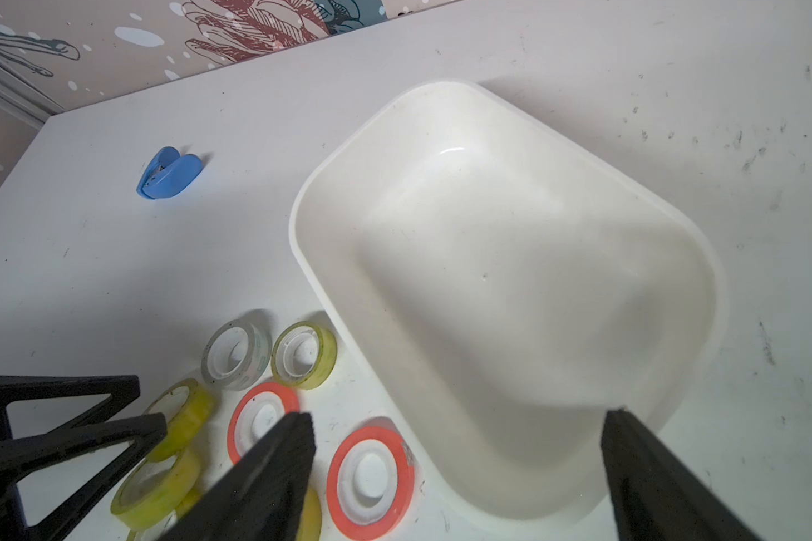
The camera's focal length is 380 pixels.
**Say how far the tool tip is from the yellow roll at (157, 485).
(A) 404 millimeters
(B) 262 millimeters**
B

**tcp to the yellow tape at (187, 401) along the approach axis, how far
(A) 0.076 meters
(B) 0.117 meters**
B

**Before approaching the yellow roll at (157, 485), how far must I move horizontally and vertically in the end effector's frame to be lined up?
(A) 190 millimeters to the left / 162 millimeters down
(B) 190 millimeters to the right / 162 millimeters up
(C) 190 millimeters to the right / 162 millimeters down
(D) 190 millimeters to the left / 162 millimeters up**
A

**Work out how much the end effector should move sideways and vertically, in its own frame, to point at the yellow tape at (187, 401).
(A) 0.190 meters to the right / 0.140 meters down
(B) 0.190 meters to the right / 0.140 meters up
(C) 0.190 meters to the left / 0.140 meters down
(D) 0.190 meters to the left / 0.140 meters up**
C

